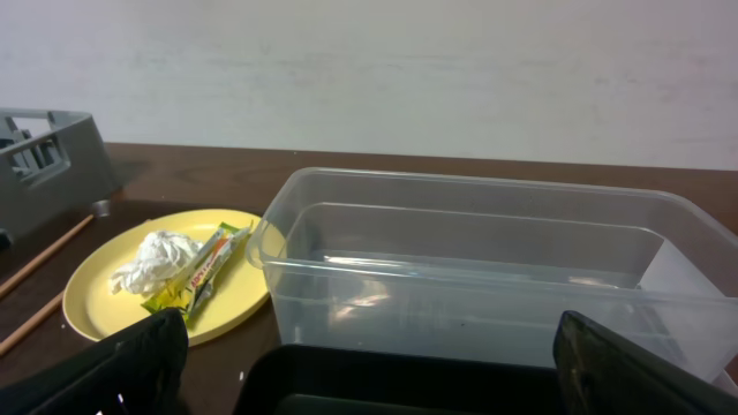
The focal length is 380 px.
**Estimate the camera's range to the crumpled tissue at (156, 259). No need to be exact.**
329 millimetres

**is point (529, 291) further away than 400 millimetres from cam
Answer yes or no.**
no

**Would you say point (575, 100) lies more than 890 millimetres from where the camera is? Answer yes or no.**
no

